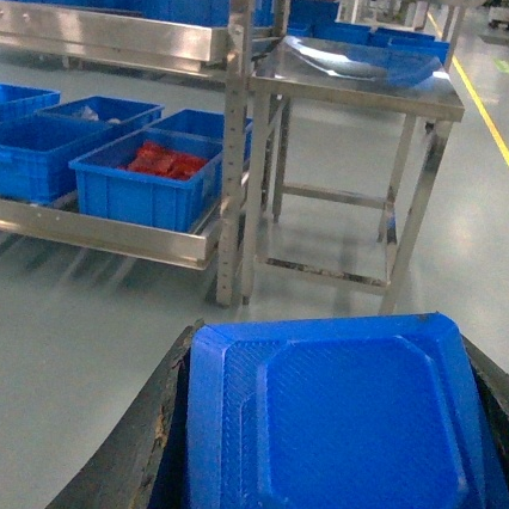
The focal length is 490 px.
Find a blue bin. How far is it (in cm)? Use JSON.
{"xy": [333, 415], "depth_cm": 7.0}
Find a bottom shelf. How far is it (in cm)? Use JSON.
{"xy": [59, 224], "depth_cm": 139.5}
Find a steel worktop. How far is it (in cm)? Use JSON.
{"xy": [357, 74], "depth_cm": 136.9}
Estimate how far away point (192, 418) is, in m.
0.07
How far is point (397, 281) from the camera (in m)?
1.49
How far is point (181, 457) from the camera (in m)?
0.08
